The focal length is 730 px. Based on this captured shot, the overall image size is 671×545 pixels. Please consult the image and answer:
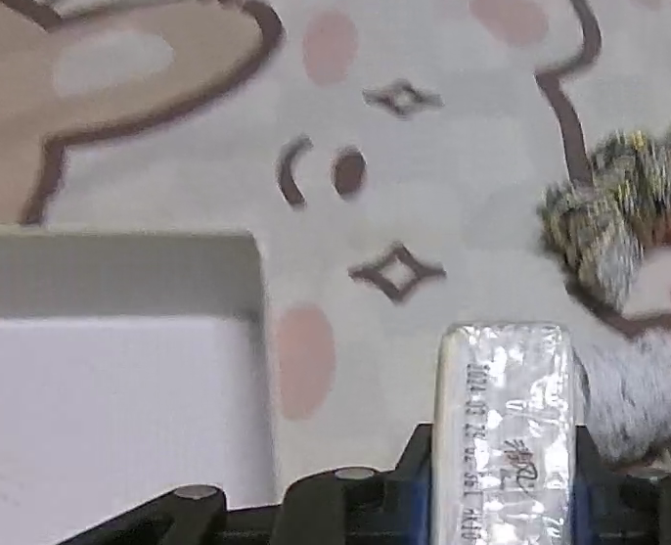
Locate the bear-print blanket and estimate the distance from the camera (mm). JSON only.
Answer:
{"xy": [113, 88], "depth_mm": 351}

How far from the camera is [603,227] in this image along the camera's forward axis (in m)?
0.284

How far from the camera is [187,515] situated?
0.308ft

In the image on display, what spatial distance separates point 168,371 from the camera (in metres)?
0.268

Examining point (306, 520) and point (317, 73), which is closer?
point (306, 520)

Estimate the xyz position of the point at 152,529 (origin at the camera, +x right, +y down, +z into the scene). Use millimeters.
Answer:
(-26, 34, 94)

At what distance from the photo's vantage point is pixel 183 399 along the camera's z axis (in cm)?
26.2

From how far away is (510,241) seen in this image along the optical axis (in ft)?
1.012

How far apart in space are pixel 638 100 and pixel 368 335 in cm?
21.0

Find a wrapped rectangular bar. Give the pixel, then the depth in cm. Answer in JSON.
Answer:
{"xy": [503, 465], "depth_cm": 11.6}

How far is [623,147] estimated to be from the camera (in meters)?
0.290

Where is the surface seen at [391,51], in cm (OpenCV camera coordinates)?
(2.6, -11.4, 36.8)

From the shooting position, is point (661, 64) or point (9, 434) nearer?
point (9, 434)

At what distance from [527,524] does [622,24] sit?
37.1 centimetres

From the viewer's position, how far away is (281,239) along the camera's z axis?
12.01 inches

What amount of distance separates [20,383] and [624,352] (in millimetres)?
222

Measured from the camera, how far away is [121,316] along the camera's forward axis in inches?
10.86

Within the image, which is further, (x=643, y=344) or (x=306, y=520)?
(x=643, y=344)
